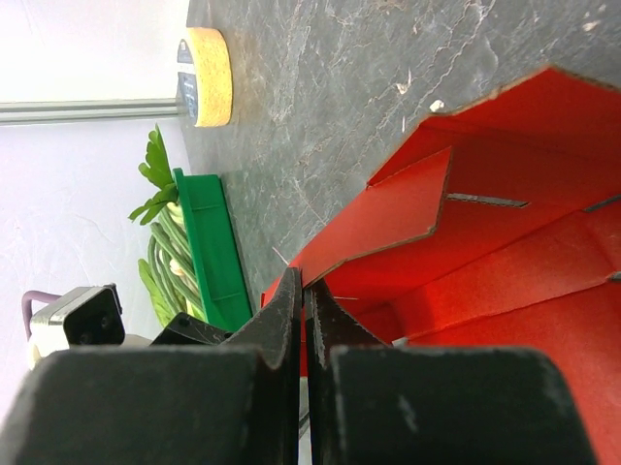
Q: Range to the spot at pixel (343, 135), in cm?
A: 24.4 centimetres
Q: Camera distance of the spot at pixel (615, 178), in cm?
A: 10.9 centimetres
Q: How far does the spot at pixel (172, 247) lie from the point of view of this shot, in cm?
A: 51.7 centimetres
Q: How far off is the spot at pixel (219, 330) from whoever took this picture, in cm?
A: 26.6 centimetres
